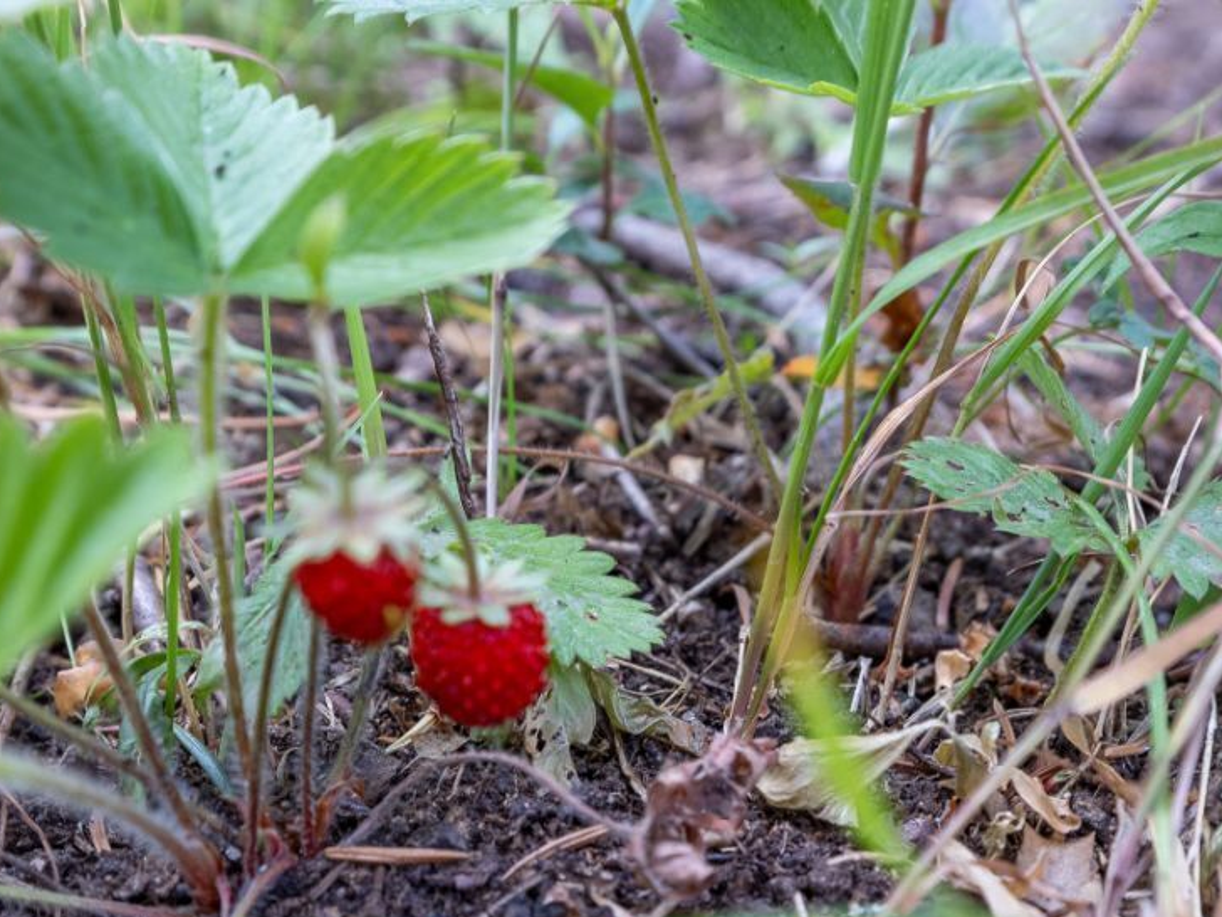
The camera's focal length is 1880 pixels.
Question: Which of the red strawberry berry at pixel (356,551) and the curled dead leaf at pixel (811,783) is at the front, depth-wise?
Answer: red strawberry berry

Question: I need the actual distance from the curled dead leaf at pixel (811,783) to the spot at (62,484), not the on-screen one. Report lengths in centimeters. Leave out the unit.
Answer: 9.6

Question: Of the plant stem at pixel (262,724) and the spot at (945,578), which lies nearer to the camera?
Answer: plant stem at pixel (262,724)

Question: Is it the spot at (680,842) or the spot at (62,484) that's closer to the camera?
Answer: spot at (62,484)

Question: How far does the spot at (349,840) lie from the point of view of this shot in centimeters? Leave out the unit.
Answer: 19.8

Question: I'm wondering how far the red strawberry berry at pixel (356,551) is from the plant stem at pixel (262,724). Report lengths in centimeters. Leave out the unit.
Answer: 3.2

Question: If I drew a straight line from the spot at (349,840) to the spot at (945,578), how long would it be in centimeters? Leave out the unit.
Answer: 9.7

